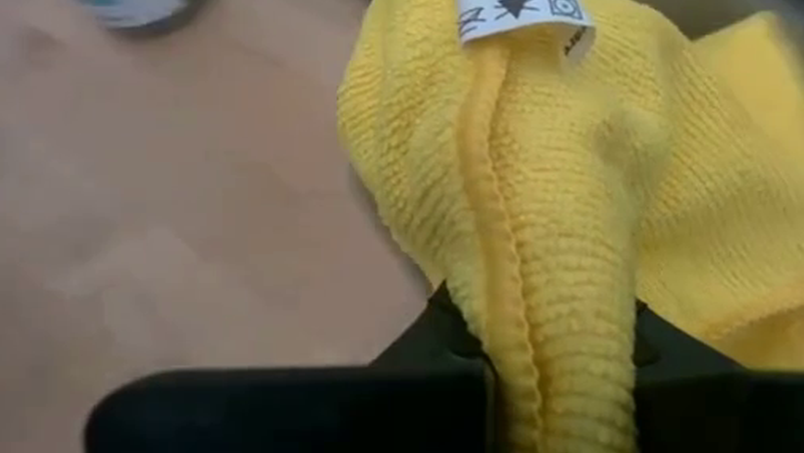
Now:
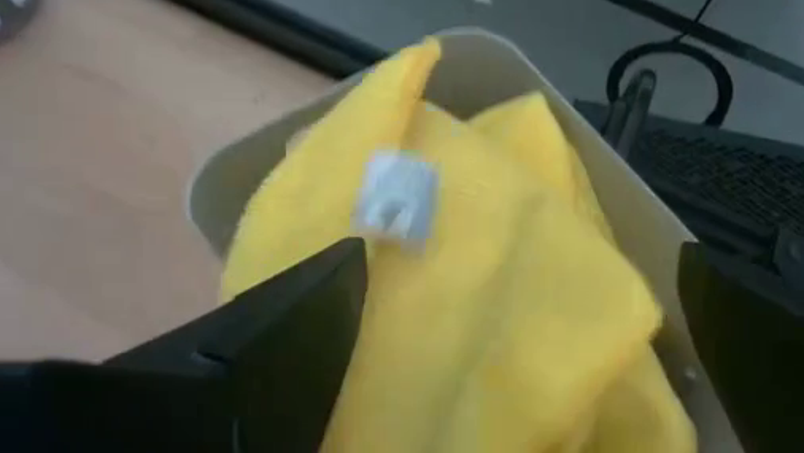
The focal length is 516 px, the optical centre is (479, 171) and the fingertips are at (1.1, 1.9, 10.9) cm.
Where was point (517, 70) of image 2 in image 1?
[729, 0]
